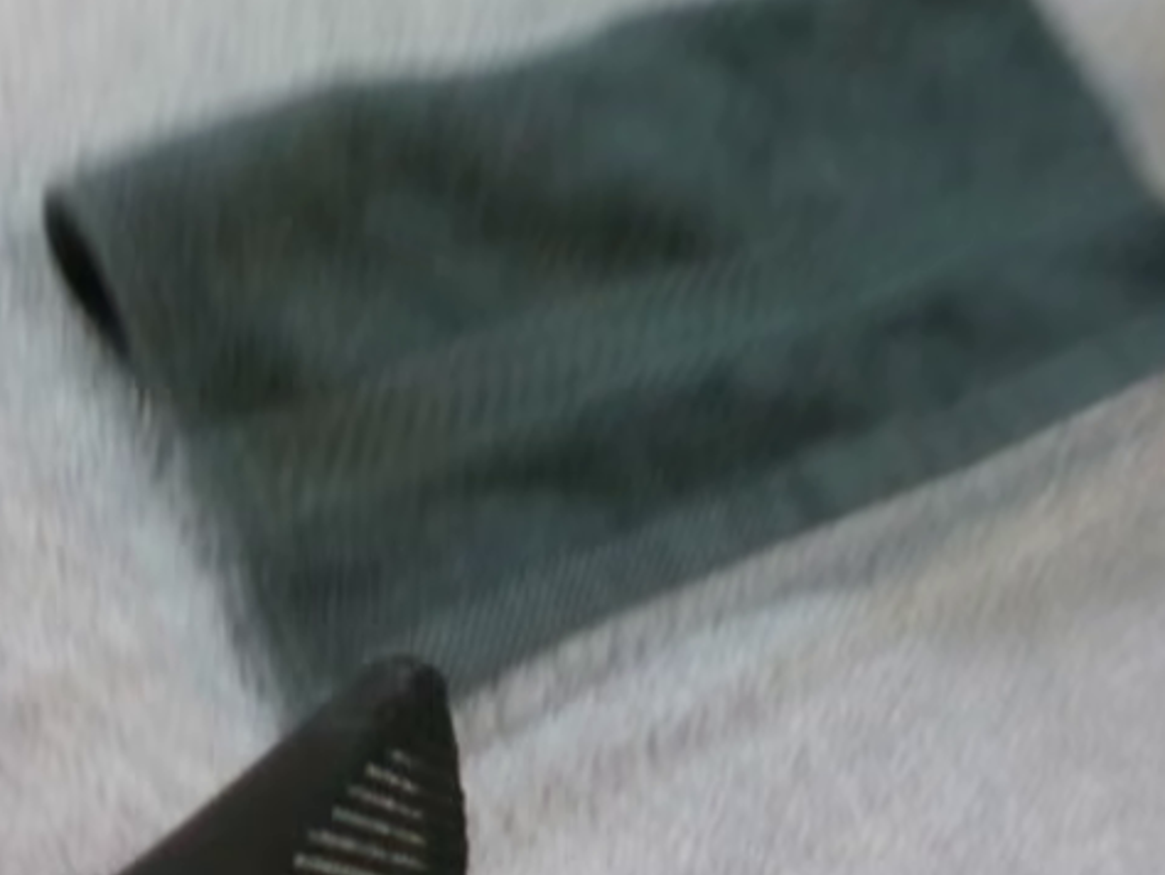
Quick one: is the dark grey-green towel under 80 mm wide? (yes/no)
No.
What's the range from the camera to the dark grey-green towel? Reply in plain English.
340 mm.
